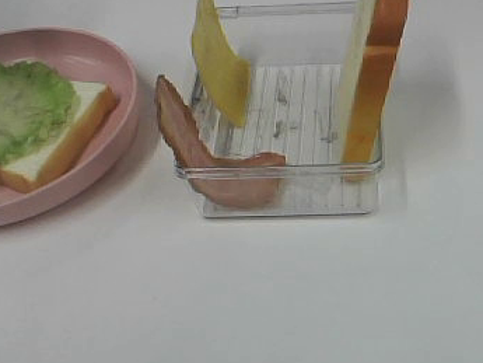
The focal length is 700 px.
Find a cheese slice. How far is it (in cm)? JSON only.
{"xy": [223, 70], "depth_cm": 53.0}
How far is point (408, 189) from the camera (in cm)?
48.6
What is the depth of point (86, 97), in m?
0.530
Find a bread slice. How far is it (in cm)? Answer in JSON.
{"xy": [27, 174], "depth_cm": 48.0}
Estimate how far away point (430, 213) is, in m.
0.470
